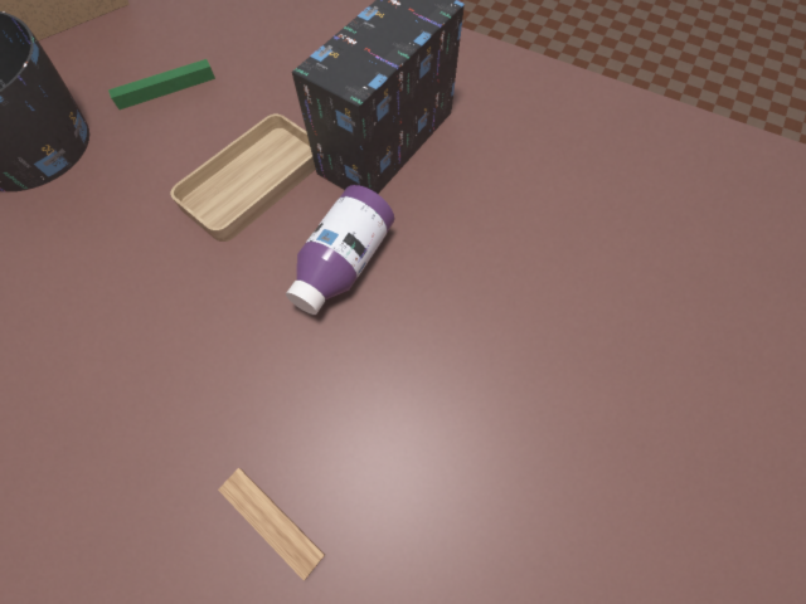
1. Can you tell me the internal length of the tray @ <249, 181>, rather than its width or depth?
about 13.8 centimeters
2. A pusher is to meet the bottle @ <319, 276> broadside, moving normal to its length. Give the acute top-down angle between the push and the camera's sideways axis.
about 28°
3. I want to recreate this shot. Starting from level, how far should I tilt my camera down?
about 65°
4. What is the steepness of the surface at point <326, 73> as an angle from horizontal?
about 0°
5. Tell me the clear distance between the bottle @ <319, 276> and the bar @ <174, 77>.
about 25.3 centimeters
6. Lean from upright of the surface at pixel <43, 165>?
about 9°
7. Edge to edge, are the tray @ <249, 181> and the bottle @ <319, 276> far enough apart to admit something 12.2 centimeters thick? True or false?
false
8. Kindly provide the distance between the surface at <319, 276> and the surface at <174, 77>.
about 33.0 centimeters
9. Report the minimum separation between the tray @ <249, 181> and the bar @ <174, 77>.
about 11.2 centimeters
